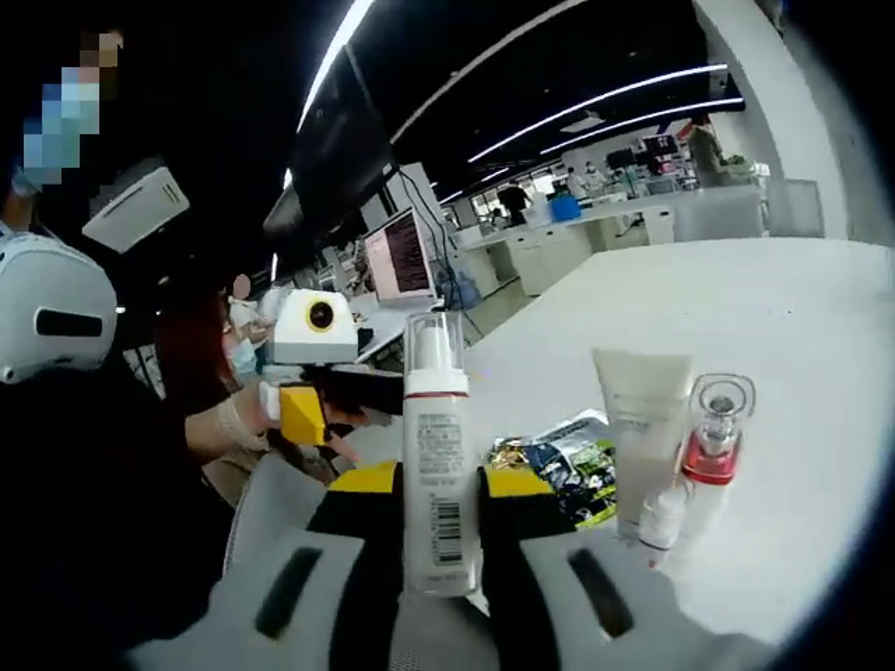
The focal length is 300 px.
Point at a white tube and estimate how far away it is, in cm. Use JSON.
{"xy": [641, 421], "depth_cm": 13.3}
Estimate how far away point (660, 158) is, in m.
2.848
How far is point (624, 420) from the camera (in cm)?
14.2
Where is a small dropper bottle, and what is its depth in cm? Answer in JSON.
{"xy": [657, 519], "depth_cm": 10.5}
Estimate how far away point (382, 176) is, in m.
0.500
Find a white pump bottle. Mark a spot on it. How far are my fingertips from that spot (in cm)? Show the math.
Where the fingertips would meet: pixel (469, 455), depth ≈ 12.8 cm
White pump bottle: pixel (437, 448), depth ≈ 10.0 cm
Forward = object depth - fingertip depth = 10.0 - 12.8 = -2.8 cm
Right of the fingertips ≈ -1.4 cm
Down from the fingertips ≈ -1.5 cm
Distance = sqrt(forward^2 + right^2 + down^2) = sqrt((-2.8)^2 + (-1.4)^2 + (-1.5)^2) = 3.5 cm
